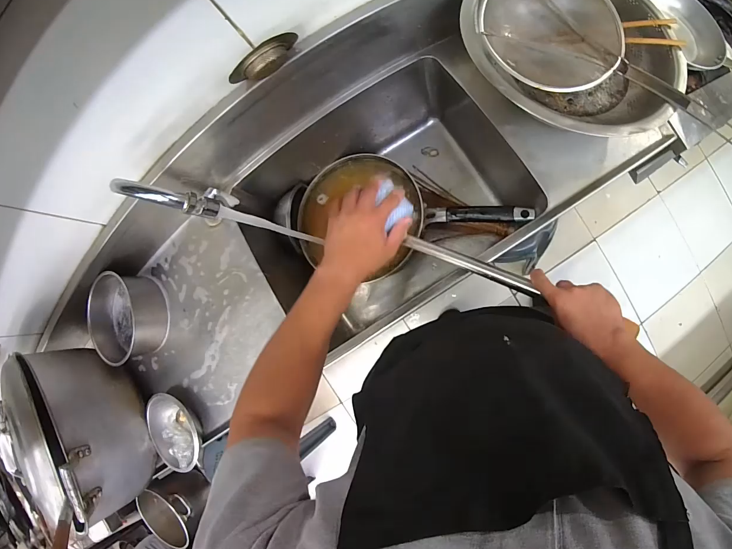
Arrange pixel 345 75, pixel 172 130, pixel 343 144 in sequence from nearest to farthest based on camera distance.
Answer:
pixel 172 130 → pixel 345 75 → pixel 343 144

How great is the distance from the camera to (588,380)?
25.5 centimetres

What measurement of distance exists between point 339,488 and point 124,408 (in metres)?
0.62

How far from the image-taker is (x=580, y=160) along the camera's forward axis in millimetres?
494

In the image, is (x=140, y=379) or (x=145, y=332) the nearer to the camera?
(x=145, y=332)

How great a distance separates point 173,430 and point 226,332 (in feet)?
0.86

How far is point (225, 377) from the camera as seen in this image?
2.033 ft

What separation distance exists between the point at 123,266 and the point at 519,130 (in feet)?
2.55

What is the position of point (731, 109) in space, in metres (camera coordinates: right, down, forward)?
(0.846, -0.433, 0.461)

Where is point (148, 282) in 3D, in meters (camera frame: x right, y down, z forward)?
(-0.475, 0.011, 0.684)

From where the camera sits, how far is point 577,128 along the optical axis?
386mm

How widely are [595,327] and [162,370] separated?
793 mm

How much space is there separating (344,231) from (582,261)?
3.631 ft

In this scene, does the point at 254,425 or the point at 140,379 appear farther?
the point at 140,379

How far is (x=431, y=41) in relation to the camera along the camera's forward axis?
54.5 cm

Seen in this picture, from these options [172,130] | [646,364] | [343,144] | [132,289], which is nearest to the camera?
[646,364]

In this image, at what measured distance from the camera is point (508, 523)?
0.519 feet

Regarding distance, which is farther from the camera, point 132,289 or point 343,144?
point 343,144

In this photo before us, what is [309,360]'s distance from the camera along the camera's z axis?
0.41 meters

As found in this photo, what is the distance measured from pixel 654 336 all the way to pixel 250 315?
4.912ft

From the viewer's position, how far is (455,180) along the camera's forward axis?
0.79m

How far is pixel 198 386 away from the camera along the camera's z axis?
640 millimetres

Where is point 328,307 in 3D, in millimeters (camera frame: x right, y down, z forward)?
(-47, 41, 452)
